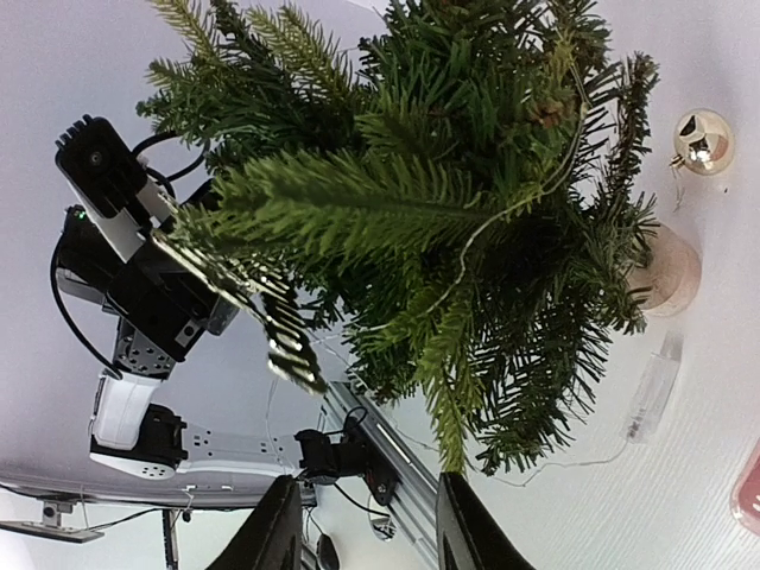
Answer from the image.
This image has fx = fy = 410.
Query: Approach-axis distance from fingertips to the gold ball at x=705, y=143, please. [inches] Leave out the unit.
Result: 7.8
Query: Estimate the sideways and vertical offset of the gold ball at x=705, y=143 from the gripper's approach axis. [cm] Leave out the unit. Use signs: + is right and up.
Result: [27.0, 8.5]
